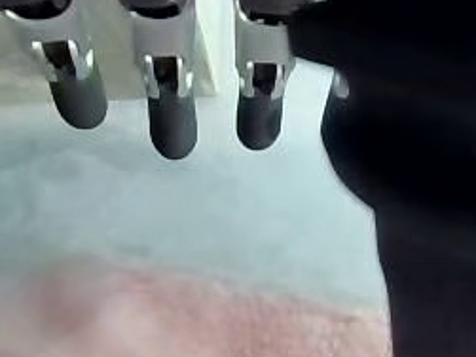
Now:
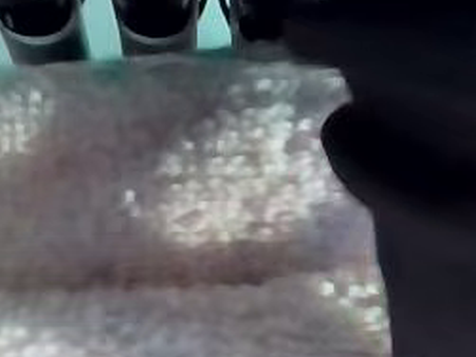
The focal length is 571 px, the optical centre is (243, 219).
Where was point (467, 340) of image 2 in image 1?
on the gripper
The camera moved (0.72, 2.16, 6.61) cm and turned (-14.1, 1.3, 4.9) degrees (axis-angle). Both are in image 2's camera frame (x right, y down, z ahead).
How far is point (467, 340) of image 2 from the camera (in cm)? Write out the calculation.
Same point in image 1: it moves with the camera, so can't triangulate
Estimated depth ≈ 6.7 cm
